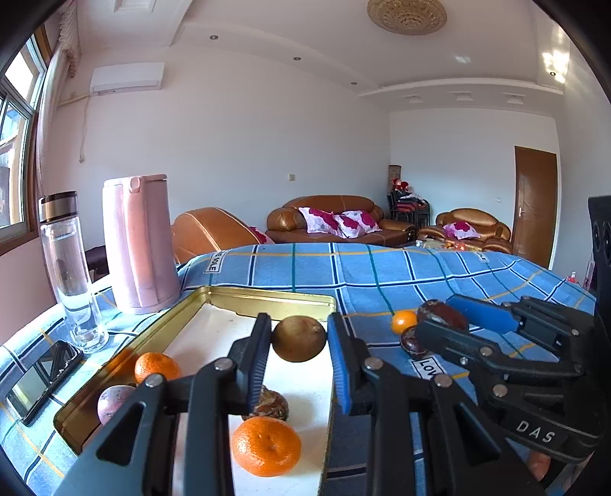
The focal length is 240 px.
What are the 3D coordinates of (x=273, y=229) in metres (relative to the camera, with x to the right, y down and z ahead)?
(-0.293, -0.370, 2.713)

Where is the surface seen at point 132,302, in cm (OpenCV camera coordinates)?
(-27.7, 7.0, 31.4)

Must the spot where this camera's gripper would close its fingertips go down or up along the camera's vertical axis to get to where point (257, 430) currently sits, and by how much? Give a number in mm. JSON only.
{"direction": "down", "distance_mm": 70}

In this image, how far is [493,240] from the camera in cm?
250.7

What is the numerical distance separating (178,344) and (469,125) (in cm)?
481.4

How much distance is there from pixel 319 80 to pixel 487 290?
11.994 feet

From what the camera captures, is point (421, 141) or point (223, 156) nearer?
point (223, 156)

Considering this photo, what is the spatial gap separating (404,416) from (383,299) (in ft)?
1.124

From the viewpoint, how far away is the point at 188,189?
7.055 ft

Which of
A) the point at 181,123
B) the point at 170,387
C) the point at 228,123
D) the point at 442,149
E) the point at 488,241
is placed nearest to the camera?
the point at 170,387

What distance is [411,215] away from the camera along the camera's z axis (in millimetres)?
3588

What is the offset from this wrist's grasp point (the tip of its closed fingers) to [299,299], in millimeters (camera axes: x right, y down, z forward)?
(1, 15, 169)

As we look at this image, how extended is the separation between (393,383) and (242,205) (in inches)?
106.33

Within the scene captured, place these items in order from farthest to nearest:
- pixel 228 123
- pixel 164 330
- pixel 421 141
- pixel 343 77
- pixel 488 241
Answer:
pixel 421 141 → pixel 343 77 → pixel 488 241 → pixel 228 123 → pixel 164 330

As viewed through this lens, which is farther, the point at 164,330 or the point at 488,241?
the point at 488,241

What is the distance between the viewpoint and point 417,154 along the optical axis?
3.741 meters

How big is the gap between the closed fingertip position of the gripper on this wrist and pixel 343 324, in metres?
0.033

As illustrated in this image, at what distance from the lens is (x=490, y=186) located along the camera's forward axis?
2.823 m

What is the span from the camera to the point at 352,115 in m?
3.322

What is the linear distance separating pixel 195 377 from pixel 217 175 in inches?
101.78

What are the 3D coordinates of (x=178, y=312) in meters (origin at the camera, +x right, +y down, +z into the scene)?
(-0.152, 0.065, 0.262)

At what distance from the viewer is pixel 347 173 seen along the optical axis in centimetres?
351.5

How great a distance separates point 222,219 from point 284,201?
168.9cm

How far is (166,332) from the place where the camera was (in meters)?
0.238

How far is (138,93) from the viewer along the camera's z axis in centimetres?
145.4

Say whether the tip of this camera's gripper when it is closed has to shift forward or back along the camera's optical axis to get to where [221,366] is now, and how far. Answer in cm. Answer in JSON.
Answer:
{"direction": "back", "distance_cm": 5.6}

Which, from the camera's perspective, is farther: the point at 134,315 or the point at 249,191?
the point at 249,191
